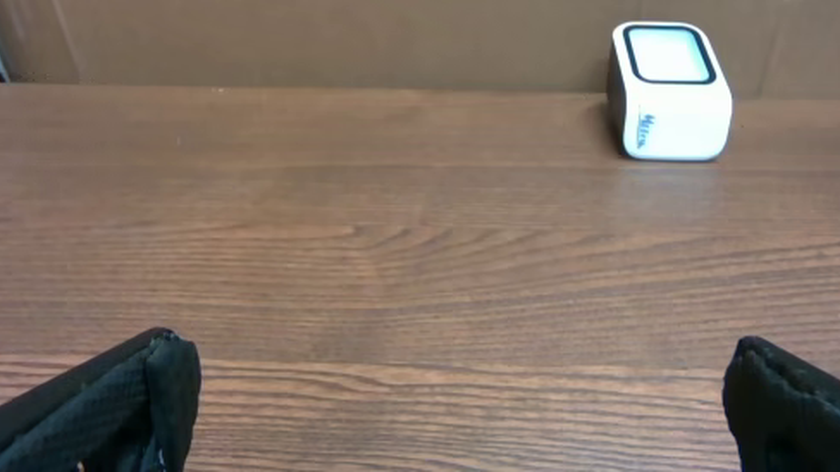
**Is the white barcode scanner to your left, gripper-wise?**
nope

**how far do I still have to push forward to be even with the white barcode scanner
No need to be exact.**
38 cm

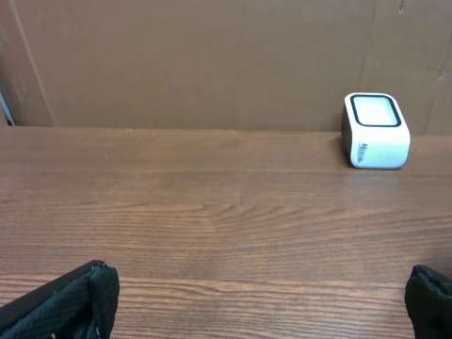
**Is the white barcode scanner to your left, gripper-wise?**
nope

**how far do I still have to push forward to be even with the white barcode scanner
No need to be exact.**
38 cm

